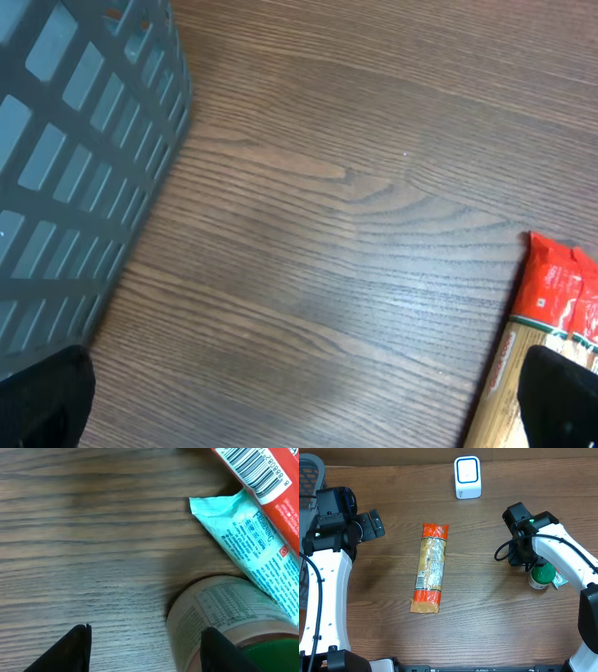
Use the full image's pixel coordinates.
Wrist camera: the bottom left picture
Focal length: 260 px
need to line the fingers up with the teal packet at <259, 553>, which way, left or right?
Right

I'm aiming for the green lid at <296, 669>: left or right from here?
Right

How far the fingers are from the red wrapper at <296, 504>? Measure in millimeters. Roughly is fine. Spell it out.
Eighty-four millimetres

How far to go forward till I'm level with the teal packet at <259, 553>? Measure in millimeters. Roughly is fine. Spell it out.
Forty-eight millimetres

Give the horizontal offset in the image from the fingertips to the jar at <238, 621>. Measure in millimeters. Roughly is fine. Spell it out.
Right: forty millimetres

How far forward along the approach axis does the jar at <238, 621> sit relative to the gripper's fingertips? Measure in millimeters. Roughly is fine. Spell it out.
Eighteen millimetres

